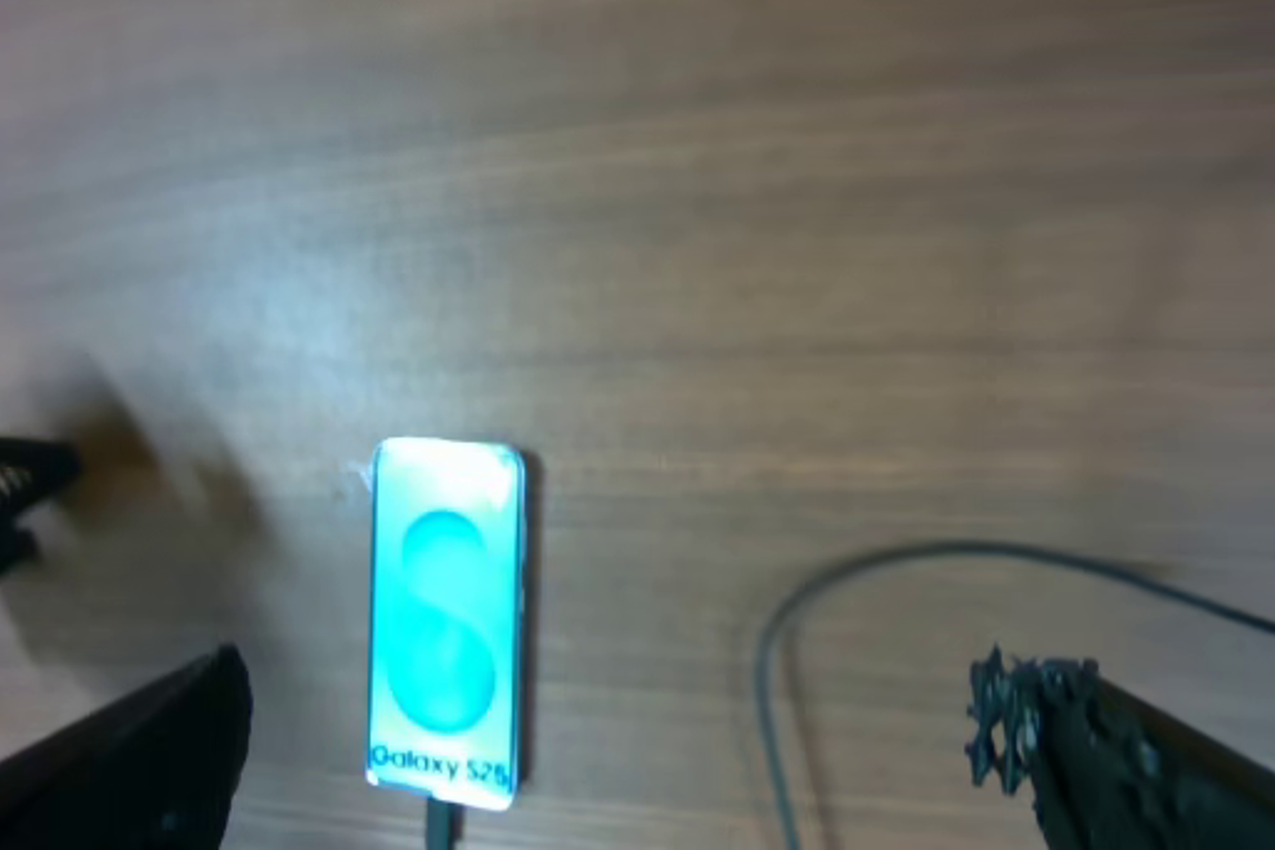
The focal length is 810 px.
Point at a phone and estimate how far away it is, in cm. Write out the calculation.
Pixel: (451, 485)
Edges: (442, 797), (451, 440)
Size in pixels = √((451 − 442)² + (797 − 440)²) = 357 px
Physical size ≈ 15.1 cm
Depth = focal length × physical size ÷ size in pixels = 810 × 15.1 ÷ 357 = 34.3 cm
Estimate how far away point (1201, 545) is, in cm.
28.0
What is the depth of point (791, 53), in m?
0.318
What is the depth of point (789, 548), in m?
0.312
